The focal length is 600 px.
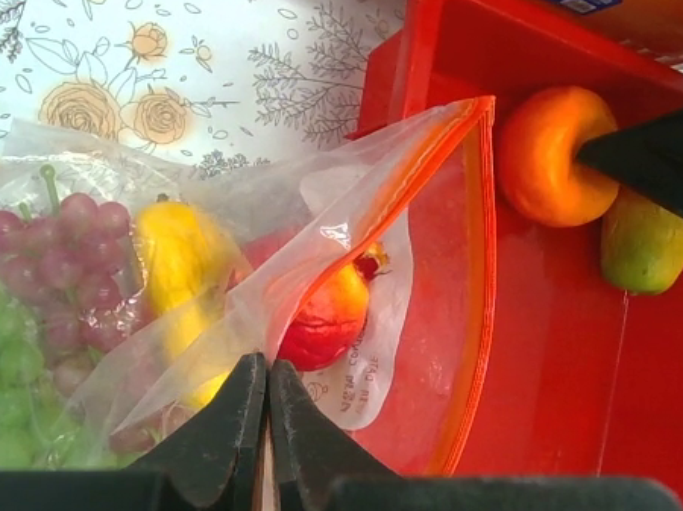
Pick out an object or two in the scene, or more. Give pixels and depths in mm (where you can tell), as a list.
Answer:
- red tray (557, 341): 445 mm
- zipper (477, 281)
- zip-top bag (26, 159): 275 mm

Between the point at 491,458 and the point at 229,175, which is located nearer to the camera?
the point at 229,175

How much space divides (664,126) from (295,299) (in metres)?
0.268

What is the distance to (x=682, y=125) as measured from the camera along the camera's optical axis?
0.327m

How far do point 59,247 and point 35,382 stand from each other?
0.063 meters

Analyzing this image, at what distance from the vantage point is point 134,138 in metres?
0.304

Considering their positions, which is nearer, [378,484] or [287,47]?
[378,484]

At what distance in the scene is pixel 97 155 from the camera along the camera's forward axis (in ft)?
0.948

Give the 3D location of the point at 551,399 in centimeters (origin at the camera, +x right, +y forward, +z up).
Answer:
(15.2, 44.4, -10.5)

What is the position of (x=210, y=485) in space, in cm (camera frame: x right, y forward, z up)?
(-1.6, 6.8, -2.8)

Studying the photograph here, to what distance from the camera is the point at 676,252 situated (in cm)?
41.1

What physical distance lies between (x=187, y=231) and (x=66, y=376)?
3.42 inches

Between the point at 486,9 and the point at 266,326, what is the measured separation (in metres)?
0.240

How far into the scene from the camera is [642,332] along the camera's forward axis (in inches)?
18.39

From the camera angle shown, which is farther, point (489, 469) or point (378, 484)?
point (489, 469)

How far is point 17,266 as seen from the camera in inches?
10.13

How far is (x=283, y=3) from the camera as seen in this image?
34.4cm

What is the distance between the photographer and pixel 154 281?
26.0 centimetres
